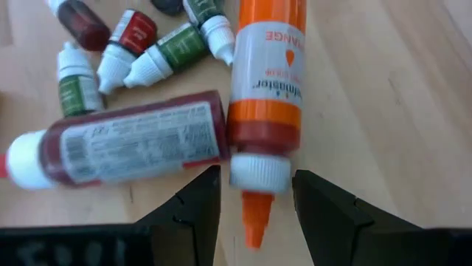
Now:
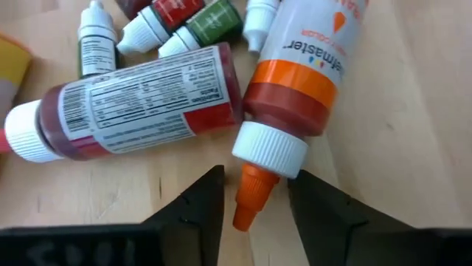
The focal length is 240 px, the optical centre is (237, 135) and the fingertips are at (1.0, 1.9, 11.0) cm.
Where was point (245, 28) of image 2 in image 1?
[212, 48]
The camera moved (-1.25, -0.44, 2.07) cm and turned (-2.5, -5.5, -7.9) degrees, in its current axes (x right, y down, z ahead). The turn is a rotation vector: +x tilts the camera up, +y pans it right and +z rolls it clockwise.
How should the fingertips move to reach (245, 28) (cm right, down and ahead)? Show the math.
Same point in image 1: (212, 48)
Lens distortion: small
Without the rotation = (212, 48) rotated by (2.5, 5.5, 7.9) degrees = (248, 35)
Parallax in y = 35 - 28 = 7 px, too small to triangulate
Depth by eye: about 10.6 cm
Right of the camera = (x - centre x) * depth / focal length = (245 - 237) * 10.6 / 240 = 0.4 cm
Down from the camera = (y - centre y) * depth / focal length = (28 - 135) * 10.6 / 240 = -4.7 cm
From the fingertips = (right, down, depth) - fingertips = (0.4, -4.7, 10.6) - (1.0, 1.9, 11.0) = (-0.6, -6.6, -0.4) cm
Between the fingers? no
